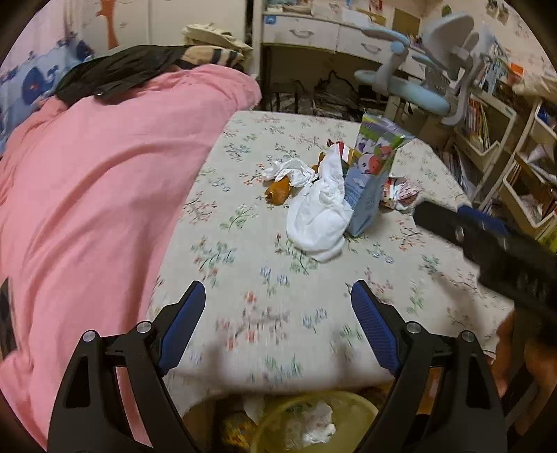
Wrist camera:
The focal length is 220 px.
<question>For this image, determine the depth of the orange wrapper at pixel (278, 191).</question>
<answer>About 252mm.</answer>
<question>Pick the farther one: the red-white snack wrapper at pixel (398, 191) or the blue drink carton at pixel (369, 174).</question>
<answer>The red-white snack wrapper.</answer>
<question>What's the distance from my viewpoint to the floral table at pixel (278, 278)?</question>
<answer>About 195mm.</answer>
<question>What's the orange wrapper at pixel (278, 191)'s width?</question>
<answer>About 27mm.</answer>
<question>The blue-grey desk chair at pixel (419, 95) — depth?</question>
<answer>About 524mm.</answer>
